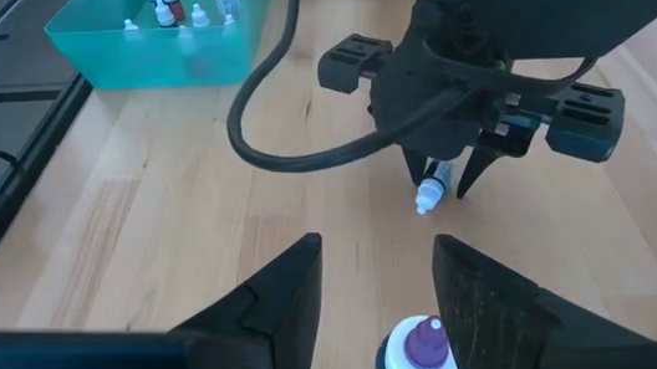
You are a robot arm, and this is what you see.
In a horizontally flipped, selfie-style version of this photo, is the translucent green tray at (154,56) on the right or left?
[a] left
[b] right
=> b
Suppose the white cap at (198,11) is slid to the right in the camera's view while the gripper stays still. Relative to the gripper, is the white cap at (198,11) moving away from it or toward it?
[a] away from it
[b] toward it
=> b
